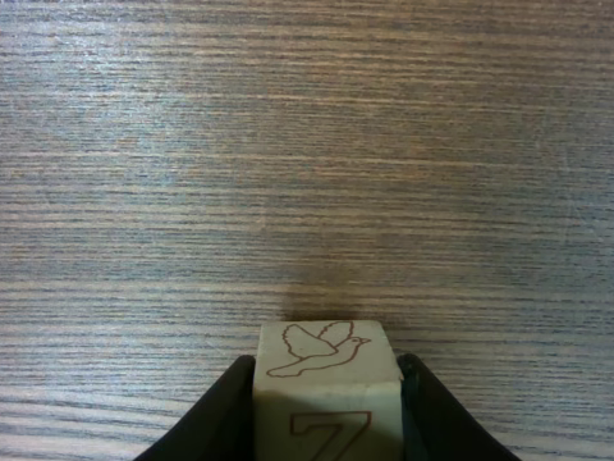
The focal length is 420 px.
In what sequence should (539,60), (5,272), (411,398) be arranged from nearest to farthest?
1. (411,398)
2. (539,60)
3. (5,272)

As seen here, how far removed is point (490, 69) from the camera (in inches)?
3.95

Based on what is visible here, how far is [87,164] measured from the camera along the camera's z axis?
0.11 m

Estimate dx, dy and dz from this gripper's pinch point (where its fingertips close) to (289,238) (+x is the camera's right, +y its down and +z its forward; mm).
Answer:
(-9, -32, 17)

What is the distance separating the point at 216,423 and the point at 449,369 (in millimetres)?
75

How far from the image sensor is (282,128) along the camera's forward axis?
0.11m

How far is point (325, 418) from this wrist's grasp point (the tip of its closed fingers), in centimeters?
1.9

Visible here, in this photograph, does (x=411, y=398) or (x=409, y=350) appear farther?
(x=409, y=350)

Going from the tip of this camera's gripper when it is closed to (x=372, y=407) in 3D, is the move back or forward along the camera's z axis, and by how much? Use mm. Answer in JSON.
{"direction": "back", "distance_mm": 19}

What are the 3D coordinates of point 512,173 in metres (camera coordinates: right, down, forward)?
(0.053, -0.015, 0.105)

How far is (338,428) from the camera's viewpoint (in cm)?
7.6

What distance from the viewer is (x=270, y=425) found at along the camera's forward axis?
0.251ft

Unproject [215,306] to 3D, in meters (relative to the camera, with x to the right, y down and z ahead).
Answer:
(-0.025, 0.021, 0.117)

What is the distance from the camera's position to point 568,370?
113 mm

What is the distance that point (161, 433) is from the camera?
12.6cm

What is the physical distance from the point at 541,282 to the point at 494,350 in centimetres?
2.3

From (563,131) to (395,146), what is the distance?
43mm

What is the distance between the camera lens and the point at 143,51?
10.6cm

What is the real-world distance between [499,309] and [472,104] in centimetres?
5.5

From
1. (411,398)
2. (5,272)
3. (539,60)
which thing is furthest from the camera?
(5,272)

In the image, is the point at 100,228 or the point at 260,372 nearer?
the point at 260,372

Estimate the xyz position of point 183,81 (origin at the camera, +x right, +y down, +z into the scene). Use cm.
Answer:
(-3.1, -3.8, 10.6)

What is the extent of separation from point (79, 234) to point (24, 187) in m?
0.02

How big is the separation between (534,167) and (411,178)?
1.25 inches

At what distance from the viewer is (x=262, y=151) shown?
108 mm

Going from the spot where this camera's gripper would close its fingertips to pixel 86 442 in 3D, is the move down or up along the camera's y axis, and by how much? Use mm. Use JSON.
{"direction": "down", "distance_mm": 30}

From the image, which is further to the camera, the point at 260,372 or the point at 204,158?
the point at 204,158
